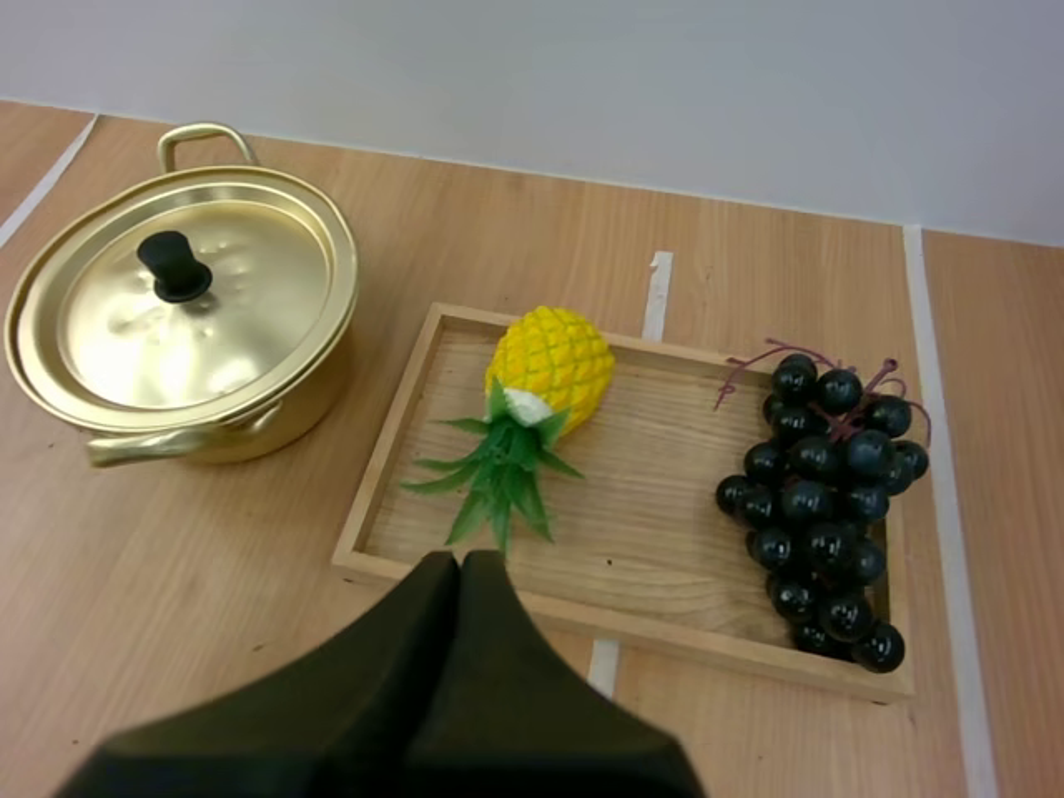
Prompt: To close the gap between the pineapple near (x=549, y=374) and the dark knob near (x=183, y=278) by moving only the dark knob near (x=183, y=278), which way should the arm slide it in the image, right or left?
Response: right

Prompt: A person faces the camera. To push the dark knob near (x=183, y=278) toward the pineapple near (x=549, y=374), which way should they slide it, their left or right?
Response: left

Prompt: If one arm comes in from the left edge of the photo and another from the right, which arm is nearer to the pot near (x=178, y=323), right or left?
Response: left

